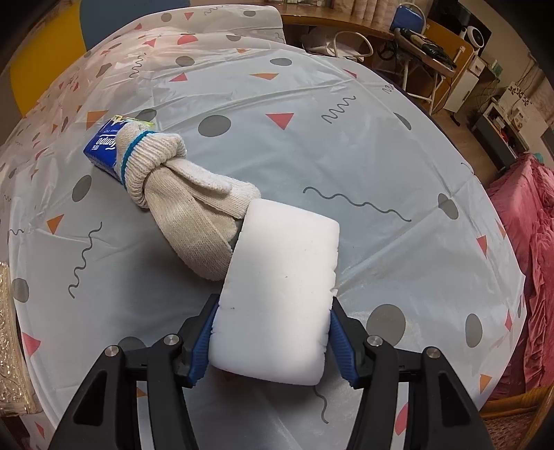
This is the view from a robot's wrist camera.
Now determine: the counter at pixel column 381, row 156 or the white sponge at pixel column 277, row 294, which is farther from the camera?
I think the counter.
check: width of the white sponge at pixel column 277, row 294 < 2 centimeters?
no
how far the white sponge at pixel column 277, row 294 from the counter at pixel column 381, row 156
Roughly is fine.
Somewhere around 16 centimeters.
